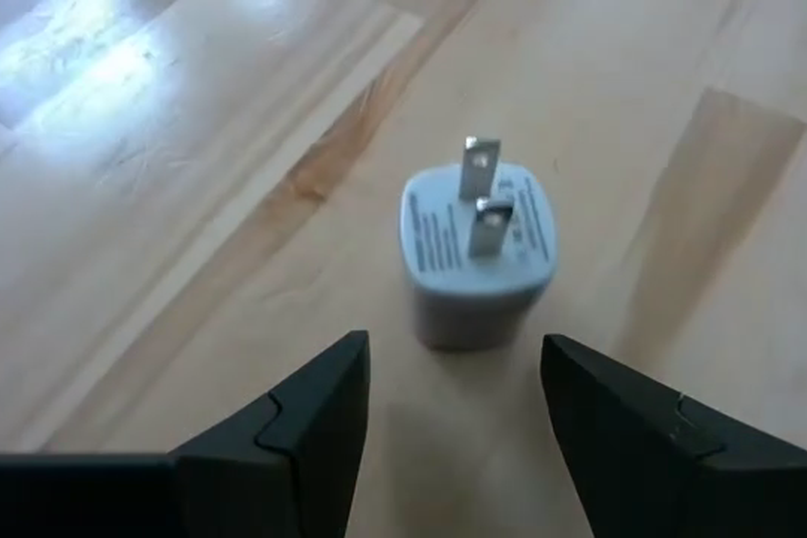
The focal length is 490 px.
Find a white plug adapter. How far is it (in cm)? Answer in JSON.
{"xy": [475, 221], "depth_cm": 8.1}
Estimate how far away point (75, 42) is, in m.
0.164
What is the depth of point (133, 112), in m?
0.151
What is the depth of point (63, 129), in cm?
14.7
